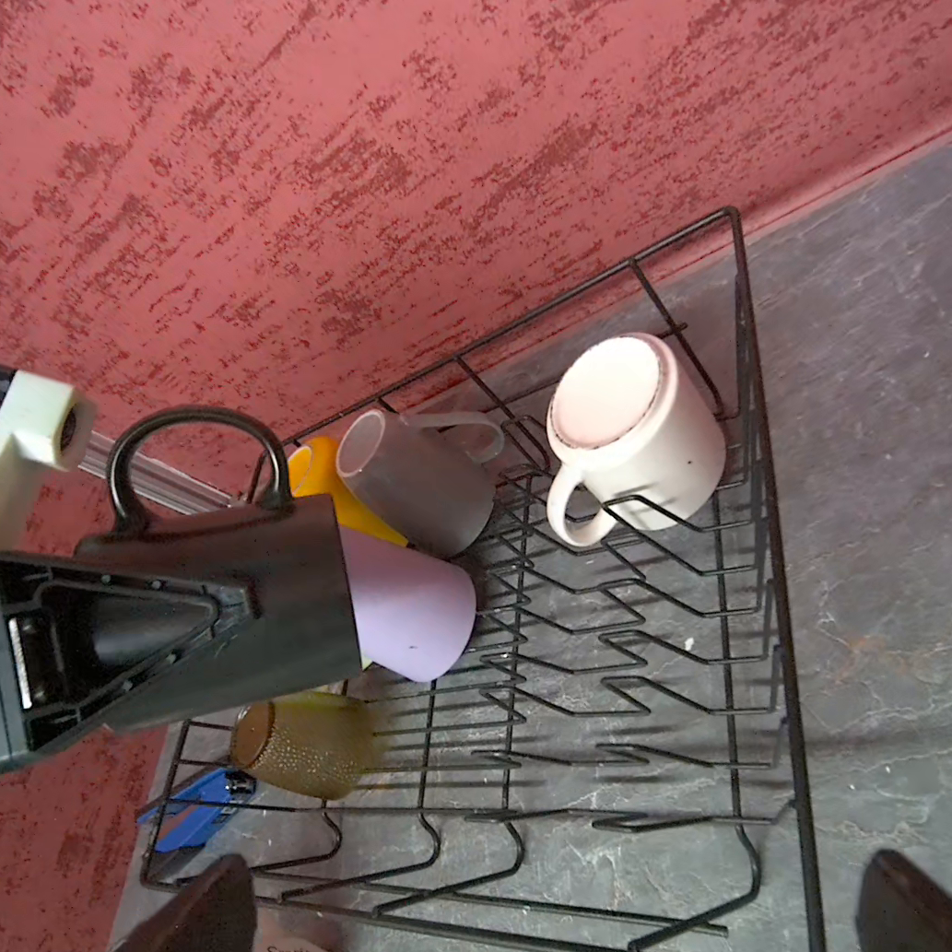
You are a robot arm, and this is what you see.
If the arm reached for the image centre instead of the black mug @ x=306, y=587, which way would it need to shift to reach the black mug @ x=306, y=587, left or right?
Left
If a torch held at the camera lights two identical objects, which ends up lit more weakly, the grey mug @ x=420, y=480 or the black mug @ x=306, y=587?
The grey mug
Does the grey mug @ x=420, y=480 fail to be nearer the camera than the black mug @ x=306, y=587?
Yes
